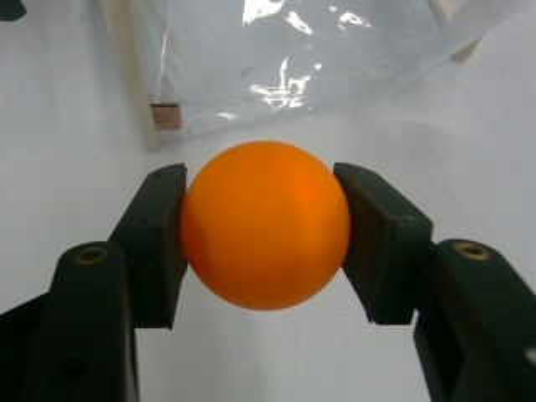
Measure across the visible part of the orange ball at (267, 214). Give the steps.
Actual span ≈ 4.3 cm
Endpoints: (267, 141), (267, 310)
Span in the image = 310 - 141 = 169 px
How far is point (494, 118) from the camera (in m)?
0.27
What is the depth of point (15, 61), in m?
0.29
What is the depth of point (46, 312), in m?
0.06
